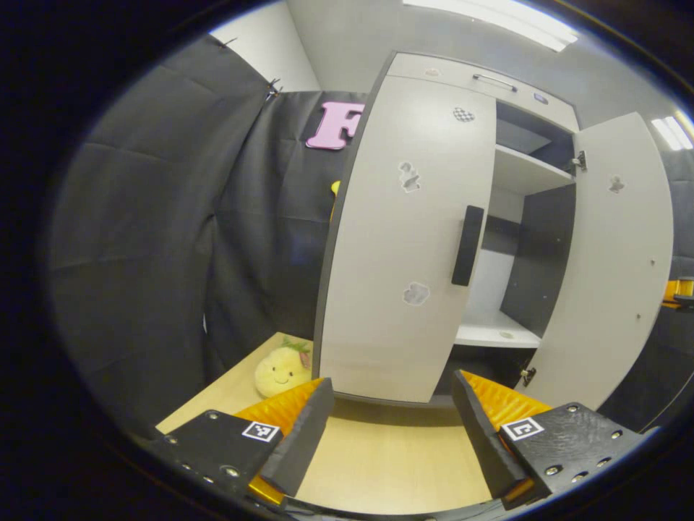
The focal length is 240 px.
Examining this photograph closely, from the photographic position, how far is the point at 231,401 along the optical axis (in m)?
0.496

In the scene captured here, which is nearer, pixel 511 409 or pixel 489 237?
pixel 511 409

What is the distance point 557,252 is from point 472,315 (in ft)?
1.040

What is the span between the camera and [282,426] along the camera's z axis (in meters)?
0.082

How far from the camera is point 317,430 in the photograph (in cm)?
10.0

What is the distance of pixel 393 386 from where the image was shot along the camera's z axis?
431mm

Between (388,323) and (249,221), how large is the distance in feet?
2.522

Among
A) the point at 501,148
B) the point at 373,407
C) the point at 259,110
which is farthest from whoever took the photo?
the point at 259,110

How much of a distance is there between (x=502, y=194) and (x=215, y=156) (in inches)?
44.03

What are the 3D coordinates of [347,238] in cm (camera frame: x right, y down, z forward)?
(0.0, -4.4, 40.8)

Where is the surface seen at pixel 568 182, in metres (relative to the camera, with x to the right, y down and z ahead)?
(0.534, -0.233, 0.342)

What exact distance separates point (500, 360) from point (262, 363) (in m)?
0.708

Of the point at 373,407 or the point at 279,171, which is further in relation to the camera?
the point at 279,171

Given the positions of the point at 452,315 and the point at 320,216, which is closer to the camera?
the point at 452,315

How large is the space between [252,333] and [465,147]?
1097 millimetres

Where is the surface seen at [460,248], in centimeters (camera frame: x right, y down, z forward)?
(18.2, -2.3, 34.2)

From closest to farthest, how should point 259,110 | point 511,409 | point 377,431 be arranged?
point 511,409 → point 377,431 → point 259,110

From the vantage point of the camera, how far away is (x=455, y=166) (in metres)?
0.357

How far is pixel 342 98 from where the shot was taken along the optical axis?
0.839 m

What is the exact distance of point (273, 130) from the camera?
34.39 inches

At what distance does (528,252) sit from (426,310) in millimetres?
443

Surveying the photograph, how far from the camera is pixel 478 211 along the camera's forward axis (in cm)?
32.7

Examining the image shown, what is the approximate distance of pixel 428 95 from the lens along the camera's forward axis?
1.138 feet
